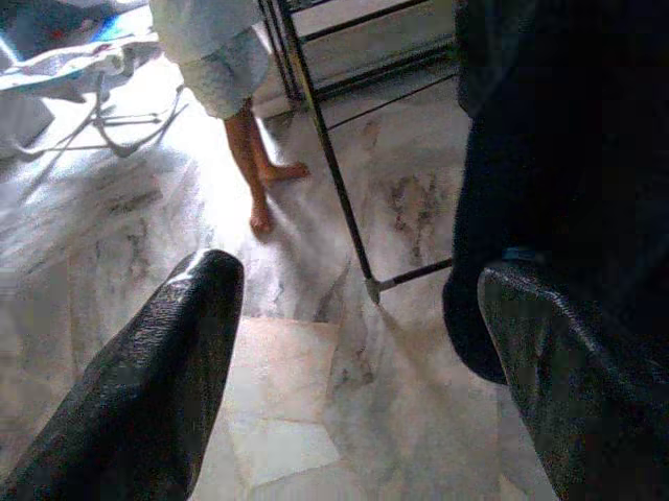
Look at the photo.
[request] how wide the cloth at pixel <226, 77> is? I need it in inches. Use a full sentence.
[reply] The real-world width of the cloth at pixel <226, 77> is close to 4.6 in.
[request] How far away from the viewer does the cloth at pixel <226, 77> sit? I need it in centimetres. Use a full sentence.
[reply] In this image, the depth of the cloth at pixel <226, 77> is roughly 88.8 cm.
